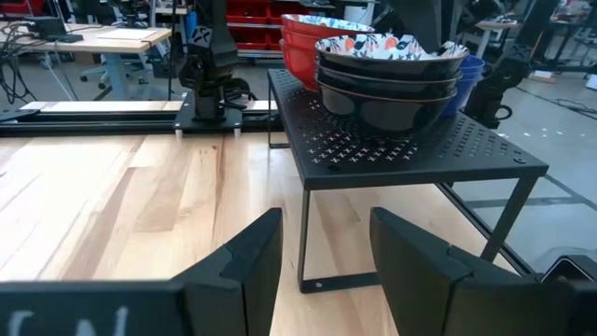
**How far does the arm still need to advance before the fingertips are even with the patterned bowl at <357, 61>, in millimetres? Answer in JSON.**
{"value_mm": 124}

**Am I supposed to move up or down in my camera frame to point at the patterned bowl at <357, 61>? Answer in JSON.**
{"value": "up"}

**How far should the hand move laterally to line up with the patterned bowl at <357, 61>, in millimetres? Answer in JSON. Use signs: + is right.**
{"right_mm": 28}

